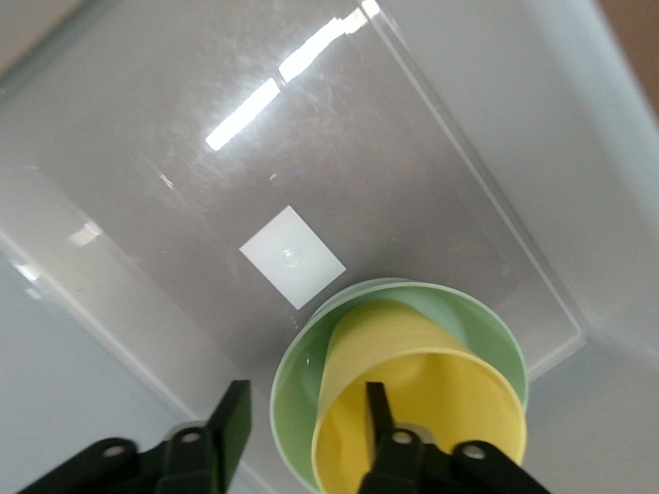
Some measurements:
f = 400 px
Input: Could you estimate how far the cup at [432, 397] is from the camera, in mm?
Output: 199
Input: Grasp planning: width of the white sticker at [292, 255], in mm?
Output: 45
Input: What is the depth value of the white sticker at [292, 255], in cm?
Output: 20.9
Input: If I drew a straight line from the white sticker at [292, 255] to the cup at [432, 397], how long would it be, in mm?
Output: 101
